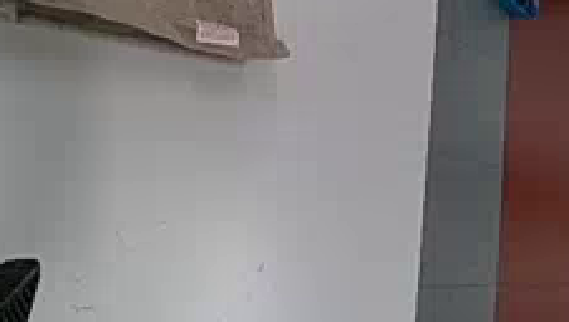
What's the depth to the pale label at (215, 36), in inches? 11.3
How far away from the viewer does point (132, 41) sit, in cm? 28.7
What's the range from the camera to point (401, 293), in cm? 42.9
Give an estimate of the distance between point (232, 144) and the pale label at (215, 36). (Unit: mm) 72
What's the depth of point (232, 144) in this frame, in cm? 33.1
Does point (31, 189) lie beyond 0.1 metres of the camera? Yes
